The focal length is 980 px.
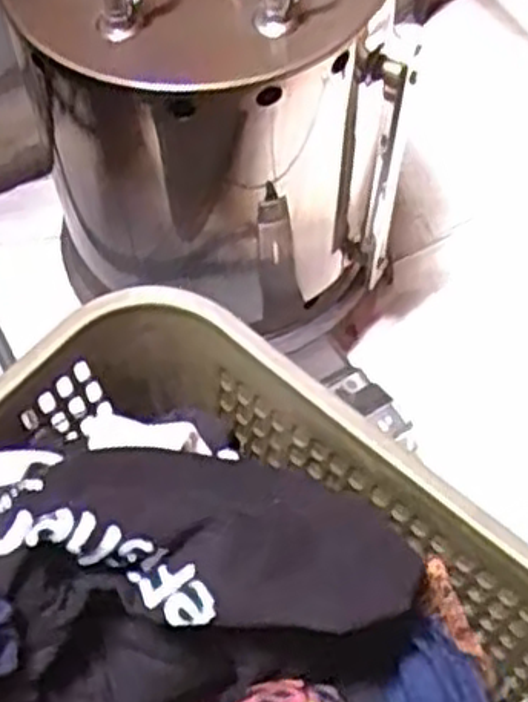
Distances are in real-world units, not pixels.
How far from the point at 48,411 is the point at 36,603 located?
0.16 m

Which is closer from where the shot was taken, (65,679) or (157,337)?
(65,679)

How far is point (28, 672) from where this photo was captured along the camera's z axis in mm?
521

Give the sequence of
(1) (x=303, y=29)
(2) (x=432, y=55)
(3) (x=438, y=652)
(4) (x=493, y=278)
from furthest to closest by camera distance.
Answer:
(2) (x=432, y=55)
(4) (x=493, y=278)
(1) (x=303, y=29)
(3) (x=438, y=652)

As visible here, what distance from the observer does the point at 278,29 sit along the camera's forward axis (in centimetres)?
84.2

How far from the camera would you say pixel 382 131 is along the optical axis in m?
0.99

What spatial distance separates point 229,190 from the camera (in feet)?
3.96

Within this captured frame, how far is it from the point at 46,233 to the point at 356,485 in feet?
2.91

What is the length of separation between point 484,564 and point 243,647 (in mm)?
157

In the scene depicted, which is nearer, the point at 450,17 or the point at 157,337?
the point at 157,337

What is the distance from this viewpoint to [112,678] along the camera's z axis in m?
0.58

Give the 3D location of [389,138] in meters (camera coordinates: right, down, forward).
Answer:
(0.127, -0.216, 0.997)

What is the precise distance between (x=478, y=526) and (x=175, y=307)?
23.1 centimetres

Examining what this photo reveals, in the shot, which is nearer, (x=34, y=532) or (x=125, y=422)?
(x=34, y=532)

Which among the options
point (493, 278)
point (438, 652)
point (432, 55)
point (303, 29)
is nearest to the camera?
point (438, 652)

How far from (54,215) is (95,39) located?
23.12 inches

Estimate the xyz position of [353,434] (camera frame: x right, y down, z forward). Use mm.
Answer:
(57, 53, 630)

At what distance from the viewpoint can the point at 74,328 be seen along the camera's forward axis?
0.64 meters

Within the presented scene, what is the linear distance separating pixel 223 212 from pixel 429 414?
41.2cm

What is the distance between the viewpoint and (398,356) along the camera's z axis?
53.69 inches

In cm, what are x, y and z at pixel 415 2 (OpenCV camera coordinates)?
(23.2, -53.7, 150.3)

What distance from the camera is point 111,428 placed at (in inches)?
26.13

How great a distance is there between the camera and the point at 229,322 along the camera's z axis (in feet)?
2.11
